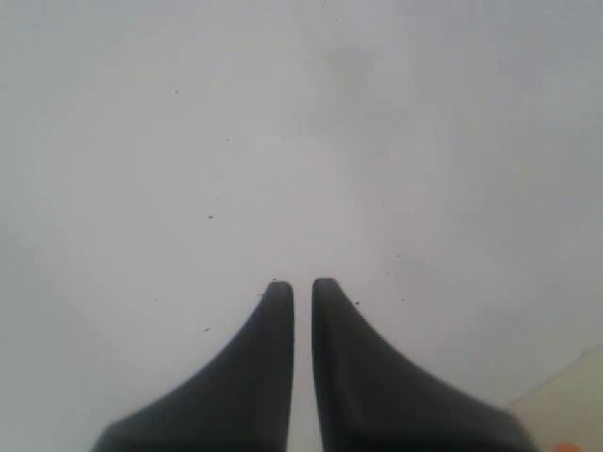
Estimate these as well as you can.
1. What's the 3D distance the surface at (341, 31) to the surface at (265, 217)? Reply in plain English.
From the surface at (341, 31) to the surface at (265, 217) it is 10.2 inches.
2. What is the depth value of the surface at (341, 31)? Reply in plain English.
The z-distance from the camera to the surface at (341, 31) is 23.2 inches.
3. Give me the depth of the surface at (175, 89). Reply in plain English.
The camera sees the surface at (175, 89) at a depth of 22.3 inches.
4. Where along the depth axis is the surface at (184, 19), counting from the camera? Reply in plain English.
The scene depth at the surface at (184, 19) is 21.7 inches.
